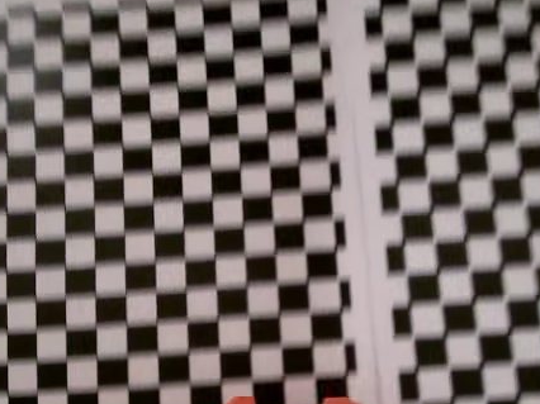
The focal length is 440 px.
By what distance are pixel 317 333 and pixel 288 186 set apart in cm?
3.1

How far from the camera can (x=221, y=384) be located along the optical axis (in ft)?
0.302

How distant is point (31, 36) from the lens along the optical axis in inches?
4.11

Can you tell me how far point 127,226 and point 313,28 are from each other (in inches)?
2.33

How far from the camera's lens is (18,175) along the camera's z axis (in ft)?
0.333

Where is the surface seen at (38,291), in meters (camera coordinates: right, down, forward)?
(-0.049, 0.019, 0.098)

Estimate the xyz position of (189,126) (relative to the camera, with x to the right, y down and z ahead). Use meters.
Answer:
(-0.018, -0.017, 0.098)

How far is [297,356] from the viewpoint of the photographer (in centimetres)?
9.1

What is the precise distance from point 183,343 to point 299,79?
62 mm

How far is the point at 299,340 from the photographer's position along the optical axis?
91 mm

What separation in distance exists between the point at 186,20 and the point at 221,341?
7.0cm

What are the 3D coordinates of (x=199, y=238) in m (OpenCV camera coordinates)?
(-0.015, 0.008, 0.095)

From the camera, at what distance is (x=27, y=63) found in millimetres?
104

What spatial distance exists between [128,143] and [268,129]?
0.101ft

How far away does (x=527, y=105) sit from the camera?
9.0 centimetres

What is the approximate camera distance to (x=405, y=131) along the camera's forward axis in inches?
3.63

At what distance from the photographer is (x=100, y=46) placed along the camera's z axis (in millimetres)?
102
